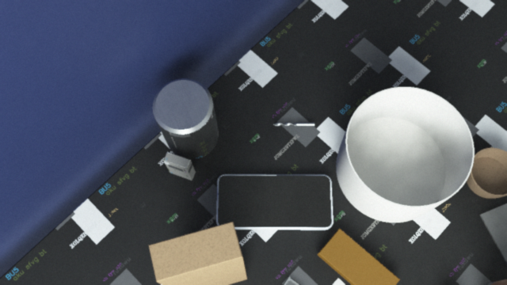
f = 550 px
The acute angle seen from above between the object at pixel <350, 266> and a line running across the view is 42 deg.
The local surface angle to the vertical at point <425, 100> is 0 deg.
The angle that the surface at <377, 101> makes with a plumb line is 0 deg.
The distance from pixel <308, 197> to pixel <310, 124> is 106 millimetres.
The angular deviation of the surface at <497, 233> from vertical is 90 deg.
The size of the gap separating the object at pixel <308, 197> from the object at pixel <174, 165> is 33 millimetres.
